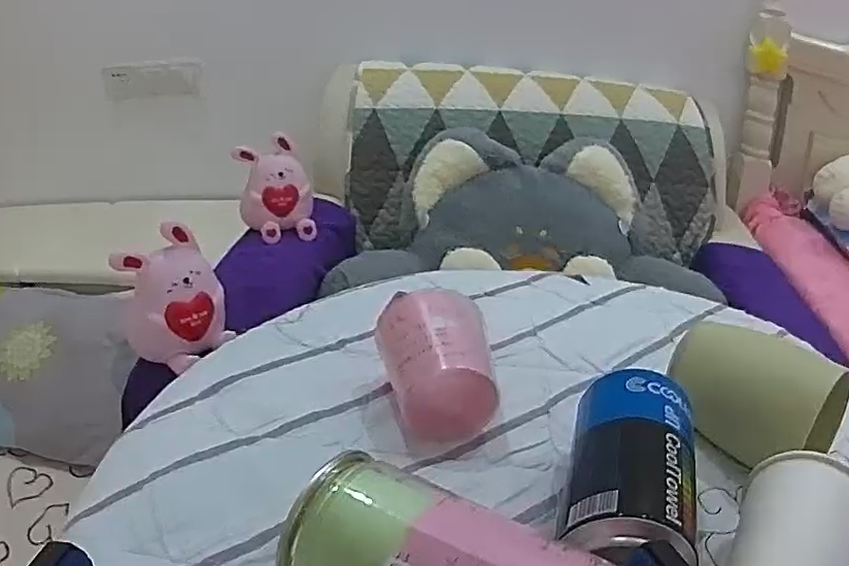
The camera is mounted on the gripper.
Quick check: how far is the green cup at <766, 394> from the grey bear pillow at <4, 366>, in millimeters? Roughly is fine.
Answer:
Close to 1054 mm.
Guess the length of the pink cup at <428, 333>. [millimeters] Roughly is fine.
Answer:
About 85 mm, I think.
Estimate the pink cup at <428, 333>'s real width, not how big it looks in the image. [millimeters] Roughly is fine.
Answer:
roughly 56 mm
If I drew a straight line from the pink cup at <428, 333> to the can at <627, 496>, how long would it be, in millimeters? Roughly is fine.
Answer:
Close to 146 mm.
